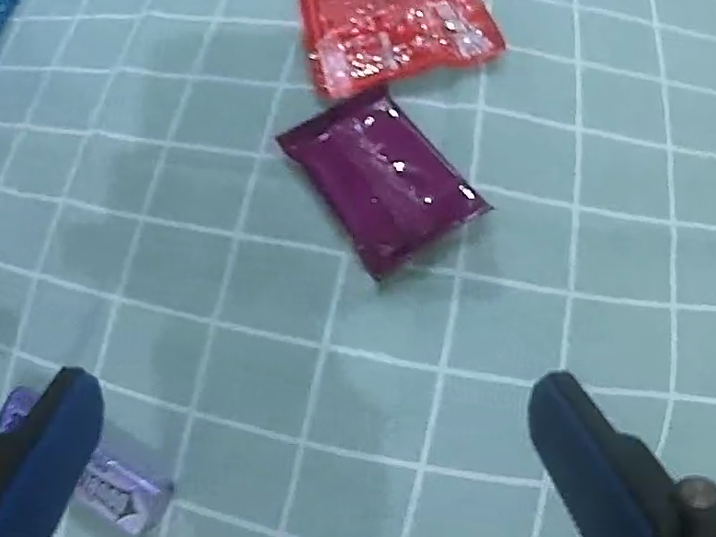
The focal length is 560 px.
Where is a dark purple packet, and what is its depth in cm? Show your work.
Location: (380, 177)
Opposite edges: (332, 209), (429, 141)
Size in the image = sqrt((429 - 332)^2 + (209 - 141)^2) = 118 px
True size: about 5.0 cm
Depth = focal length * true size / size in the image = 560 * 5.0 / 118 = 23.7 cm
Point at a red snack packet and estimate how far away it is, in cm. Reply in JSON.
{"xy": [380, 31], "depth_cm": 25.2}
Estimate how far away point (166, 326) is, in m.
0.23
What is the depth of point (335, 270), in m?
0.23
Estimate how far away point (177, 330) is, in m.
0.23
